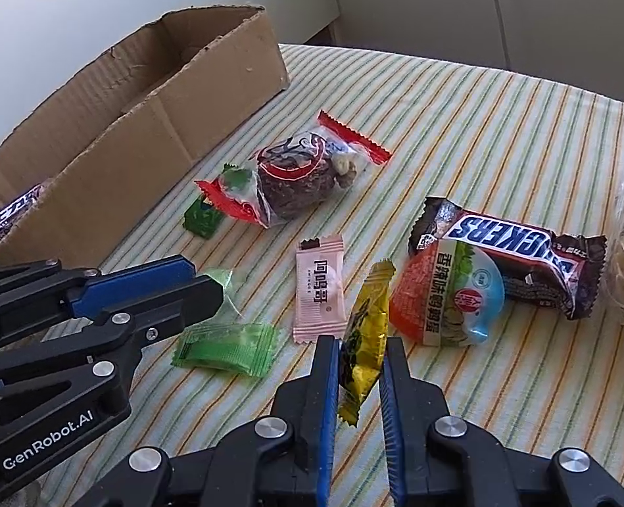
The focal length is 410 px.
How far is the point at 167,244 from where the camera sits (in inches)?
8.49

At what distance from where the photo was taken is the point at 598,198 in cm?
15.5

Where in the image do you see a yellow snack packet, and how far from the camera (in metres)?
[365, 341], 0.109 metres

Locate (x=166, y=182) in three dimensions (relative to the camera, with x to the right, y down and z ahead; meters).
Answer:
(-0.089, -0.042, 0.233)

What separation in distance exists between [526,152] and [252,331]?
16.0cm

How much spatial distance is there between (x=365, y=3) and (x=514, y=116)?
520 mm

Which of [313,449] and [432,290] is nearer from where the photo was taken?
[313,449]

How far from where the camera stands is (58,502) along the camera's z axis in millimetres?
137

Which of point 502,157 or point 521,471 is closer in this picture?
point 521,471

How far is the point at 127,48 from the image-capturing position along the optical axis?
31.5 cm

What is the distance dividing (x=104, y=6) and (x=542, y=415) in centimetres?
49.8

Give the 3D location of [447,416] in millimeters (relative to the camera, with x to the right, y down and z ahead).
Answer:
(29, 36, 79)

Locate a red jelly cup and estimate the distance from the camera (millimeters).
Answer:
(447, 302), 135 millimeters

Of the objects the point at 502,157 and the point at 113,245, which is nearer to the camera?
the point at 502,157

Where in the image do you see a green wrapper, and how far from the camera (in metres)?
(227,348), 0.162 metres

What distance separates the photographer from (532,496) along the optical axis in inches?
2.32

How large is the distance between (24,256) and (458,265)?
0.670ft

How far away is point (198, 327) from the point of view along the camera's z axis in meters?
0.174

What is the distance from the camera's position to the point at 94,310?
0.152 m

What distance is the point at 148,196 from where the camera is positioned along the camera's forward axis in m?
0.227
